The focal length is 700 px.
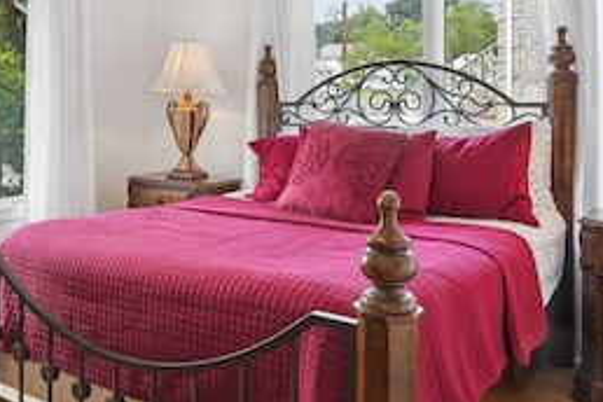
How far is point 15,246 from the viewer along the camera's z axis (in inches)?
90.3

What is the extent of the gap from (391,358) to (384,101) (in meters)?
2.60

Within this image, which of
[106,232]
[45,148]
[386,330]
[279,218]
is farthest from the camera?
[45,148]

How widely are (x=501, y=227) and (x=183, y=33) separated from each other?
2.61 metres

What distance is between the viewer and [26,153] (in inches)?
157

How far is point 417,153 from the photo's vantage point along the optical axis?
312cm

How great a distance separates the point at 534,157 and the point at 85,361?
6.92 ft

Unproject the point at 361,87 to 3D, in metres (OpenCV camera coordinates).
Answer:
(0.32, -0.65, 4.02)

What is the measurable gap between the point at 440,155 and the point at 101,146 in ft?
7.59

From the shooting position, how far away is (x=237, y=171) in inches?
177

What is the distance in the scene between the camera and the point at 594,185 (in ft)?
11.0

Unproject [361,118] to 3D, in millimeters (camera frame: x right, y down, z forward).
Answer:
(312, -474, 3986)

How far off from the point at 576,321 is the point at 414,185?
997 mm

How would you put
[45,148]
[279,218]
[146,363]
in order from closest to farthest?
[146,363] → [279,218] → [45,148]

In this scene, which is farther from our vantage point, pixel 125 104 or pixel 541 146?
pixel 125 104

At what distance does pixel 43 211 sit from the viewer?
157 inches

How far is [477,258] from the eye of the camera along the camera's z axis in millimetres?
2347

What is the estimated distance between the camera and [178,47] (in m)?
4.11

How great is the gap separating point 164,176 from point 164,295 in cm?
236

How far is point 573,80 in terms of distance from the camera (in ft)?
10.9

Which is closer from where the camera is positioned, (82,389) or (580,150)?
(82,389)

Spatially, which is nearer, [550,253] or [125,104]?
[550,253]

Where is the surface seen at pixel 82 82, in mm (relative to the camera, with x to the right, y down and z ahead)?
(-1339, -715, 4070)
